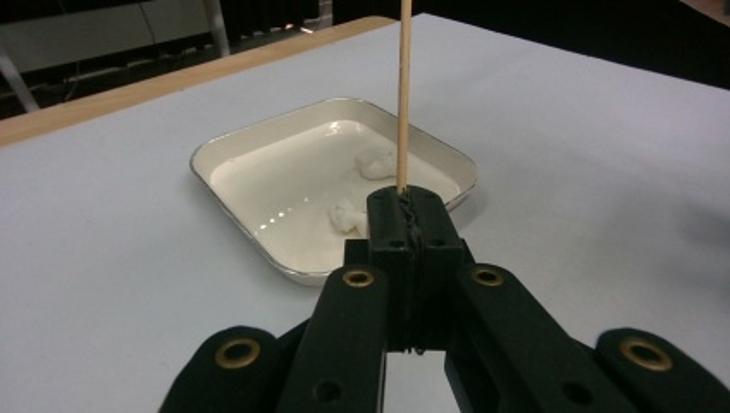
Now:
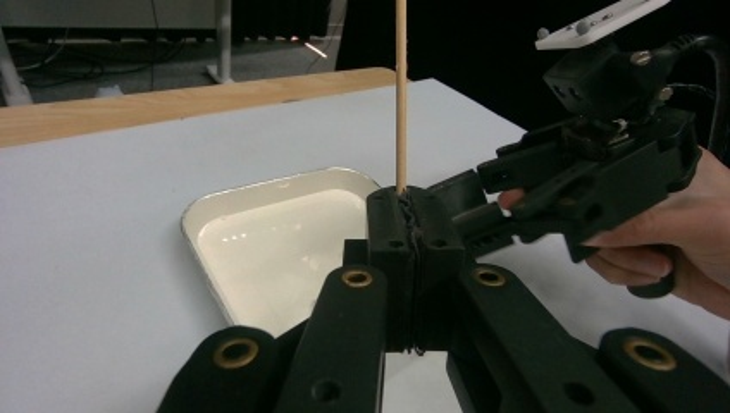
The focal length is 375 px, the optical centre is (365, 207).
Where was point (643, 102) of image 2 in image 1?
moved
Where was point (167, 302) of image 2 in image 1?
[192, 235]
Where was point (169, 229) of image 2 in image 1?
[186, 177]
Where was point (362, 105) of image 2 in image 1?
[355, 48]
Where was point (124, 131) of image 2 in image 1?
[131, 109]
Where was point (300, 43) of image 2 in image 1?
[295, 30]
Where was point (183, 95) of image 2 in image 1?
[181, 75]
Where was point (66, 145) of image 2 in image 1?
[80, 128]
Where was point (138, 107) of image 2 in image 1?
[142, 92]
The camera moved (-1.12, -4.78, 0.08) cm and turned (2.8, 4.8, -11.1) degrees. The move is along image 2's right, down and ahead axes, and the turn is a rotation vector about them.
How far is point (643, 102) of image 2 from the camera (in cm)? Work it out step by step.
Same point in image 1: it moved, so can't triangulate
Depth by eye ≈ 17.7 cm
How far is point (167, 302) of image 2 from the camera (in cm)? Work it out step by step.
Same point in image 1: (192, 235)
Lens distortion: small
Without the rotation = (192, 235) rotated by (-2.8, -4.8, 11.1) degrees = (148, 216)
Parallax in y = 216 - 302 = -86 px
Pixels from centre = 216 - 207 = 9 px
Depth = (focal length × move down - pixels from centre × move ahead) / parallax = (375 × (-4.78) - 9 × 0.08) / (-86) = (-1792.5 - 0.72) / (-86) = -1793.22 / (-86) = 20.9 cm
